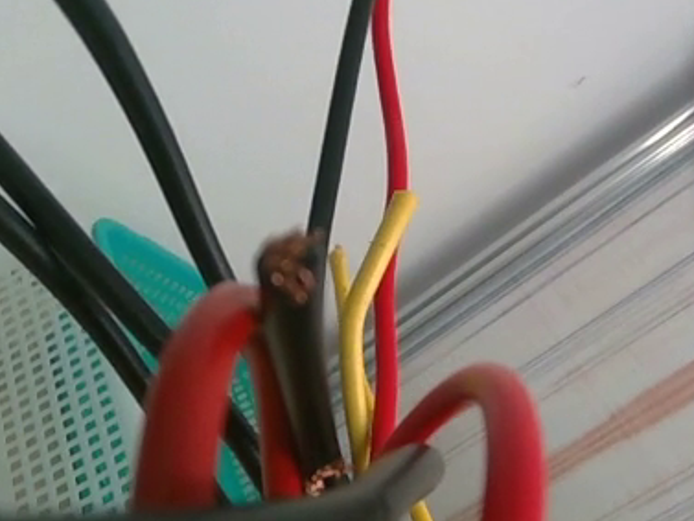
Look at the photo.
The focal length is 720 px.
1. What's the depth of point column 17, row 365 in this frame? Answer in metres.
0.49 metres
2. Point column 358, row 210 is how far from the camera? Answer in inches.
33 inches
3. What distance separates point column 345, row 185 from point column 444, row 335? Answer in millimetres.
252 millimetres
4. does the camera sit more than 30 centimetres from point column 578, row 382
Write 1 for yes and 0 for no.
1
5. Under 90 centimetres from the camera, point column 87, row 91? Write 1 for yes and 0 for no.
1
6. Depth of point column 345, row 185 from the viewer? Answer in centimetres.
81 centimetres
